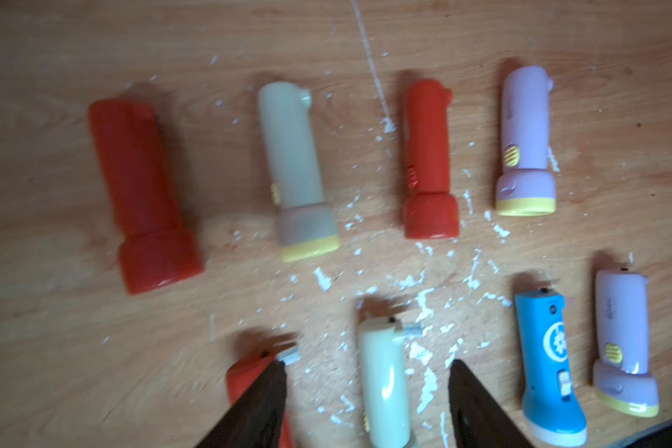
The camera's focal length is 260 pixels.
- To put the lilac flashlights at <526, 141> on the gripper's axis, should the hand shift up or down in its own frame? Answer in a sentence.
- In the tool frame, pointing straight at the lilac flashlights at <526, 141> requires the gripper to move up.
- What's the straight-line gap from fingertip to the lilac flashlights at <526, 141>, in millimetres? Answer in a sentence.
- The straight-line distance between the gripper tips and the lilac flashlights at <526, 141> is 226 mm.
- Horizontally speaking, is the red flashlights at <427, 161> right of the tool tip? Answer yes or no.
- Yes.
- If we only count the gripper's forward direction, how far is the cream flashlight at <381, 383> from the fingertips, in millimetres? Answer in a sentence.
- Projected onto the approach axis, the distance from the fingertips to the cream flashlight at <381, 383> comes to 67 mm.
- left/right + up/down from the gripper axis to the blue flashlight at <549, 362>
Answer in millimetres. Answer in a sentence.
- The sideways and vertical offset from the gripper's axis to the blue flashlight at <549, 362> is 161 mm right and 117 mm down.
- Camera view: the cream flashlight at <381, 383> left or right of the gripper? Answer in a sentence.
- The cream flashlight at <381, 383> is positioned to the gripper's right.
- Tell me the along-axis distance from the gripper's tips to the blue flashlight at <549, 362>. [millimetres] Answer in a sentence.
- In the gripper's forward direction, the gap from the tips to the blue flashlight at <549, 362> measures 91 mm.
